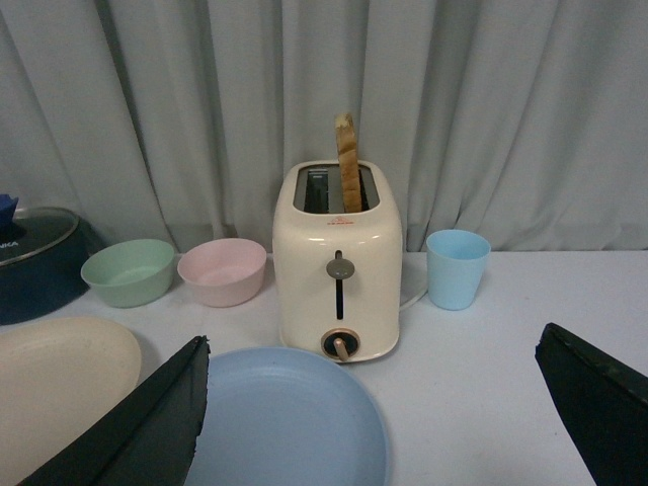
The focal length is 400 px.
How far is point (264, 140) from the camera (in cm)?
51.5
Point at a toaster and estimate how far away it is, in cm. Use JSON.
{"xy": [338, 258], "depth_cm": 35.8}
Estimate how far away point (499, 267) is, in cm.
59.3
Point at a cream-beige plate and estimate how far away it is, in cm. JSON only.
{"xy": [68, 369], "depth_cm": 43.7}
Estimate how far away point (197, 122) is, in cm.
50.1
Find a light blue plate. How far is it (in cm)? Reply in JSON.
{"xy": [291, 420], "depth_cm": 37.6}
